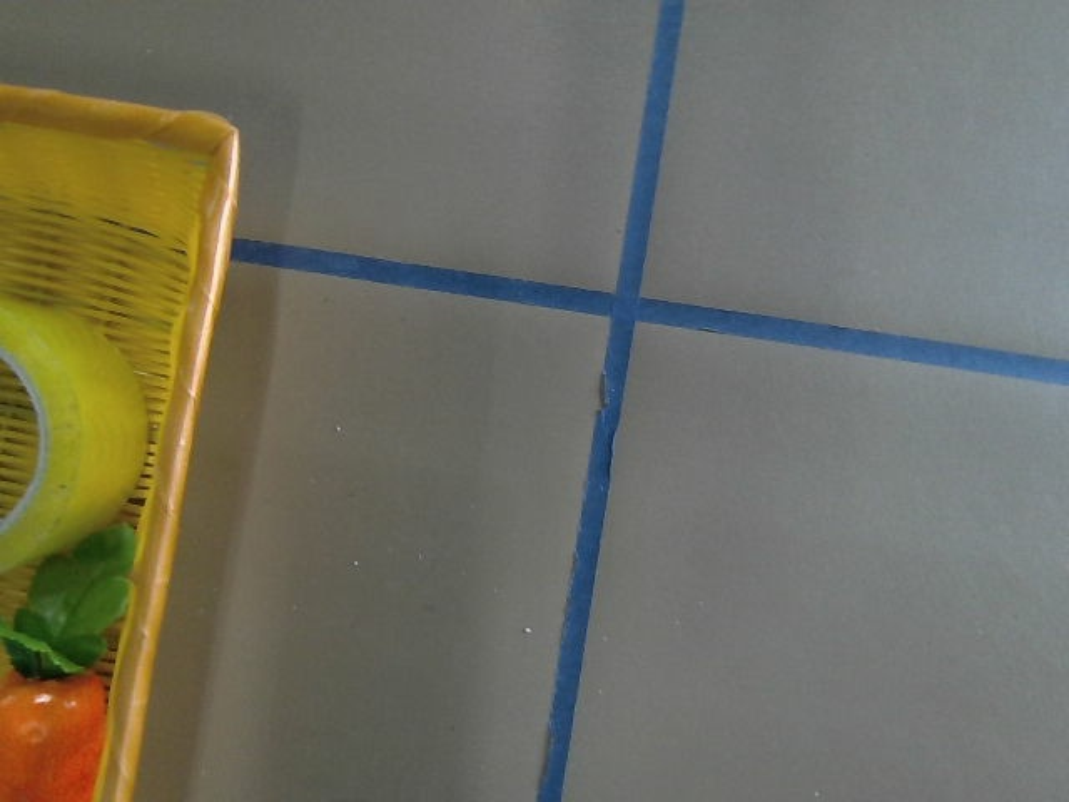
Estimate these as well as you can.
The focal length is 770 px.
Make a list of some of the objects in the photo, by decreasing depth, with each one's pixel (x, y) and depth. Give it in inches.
- yellow woven basket: [117, 216]; 12.6 in
- red strawberry: [52, 732]; 11.4 in
- yellow tape roll: [89, 408]; 11.3 in

